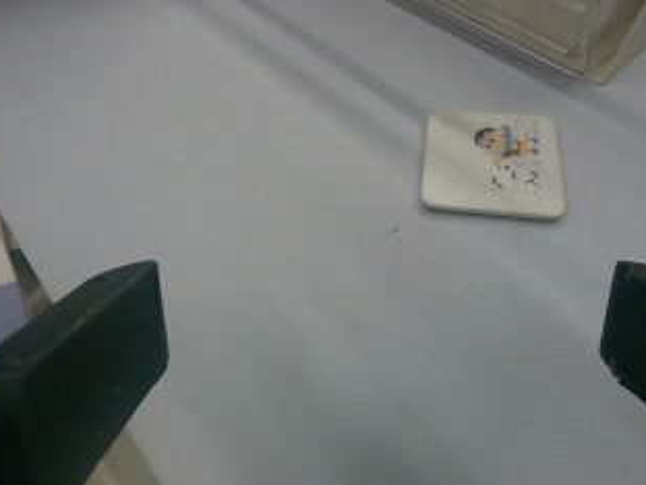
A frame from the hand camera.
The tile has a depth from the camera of 8 in.
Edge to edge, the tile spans 2 in.
